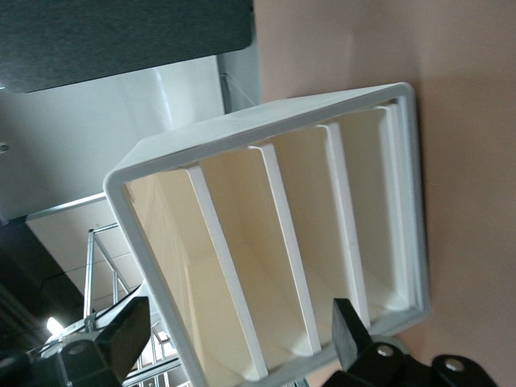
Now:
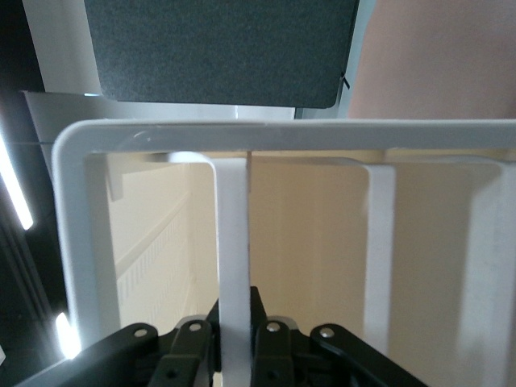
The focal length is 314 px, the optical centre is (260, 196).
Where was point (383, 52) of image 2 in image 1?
[271, 21]
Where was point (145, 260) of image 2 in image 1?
[153, 229]
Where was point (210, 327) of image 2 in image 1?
on the gripper
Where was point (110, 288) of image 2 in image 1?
[148, 245]
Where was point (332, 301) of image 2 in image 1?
[267, 218]
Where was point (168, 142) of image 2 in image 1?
[158, 166]
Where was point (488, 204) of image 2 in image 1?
[328, 145]
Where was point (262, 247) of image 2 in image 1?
[219, 201]
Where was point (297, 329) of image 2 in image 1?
on the gripper
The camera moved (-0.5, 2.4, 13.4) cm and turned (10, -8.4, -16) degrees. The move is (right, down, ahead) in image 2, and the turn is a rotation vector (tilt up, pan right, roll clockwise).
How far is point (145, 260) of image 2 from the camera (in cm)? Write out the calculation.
Same point in image 1: (153, 229)
Lens distortion: small
Without the rotation = (153, 229) rotated by (-10, 8.4, 16) degrees = (187, 258)
Shift in x = 187 − 145 = 42 px
Pixels from centre = 187 − 260 = -73 px
Depth = (focal length × move right − pixels from centre × move ahead) / shift = (314 × (-0.5) − (-73) × 13.4) / 42 = (-157 − (-978.2)) / 42 = 821.2 / 42 = 19.6 cm
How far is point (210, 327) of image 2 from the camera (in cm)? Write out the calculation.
Same point in image 1: it moves with the camera, so can't triangulate
Depth by eye ≈ 11.9 cm
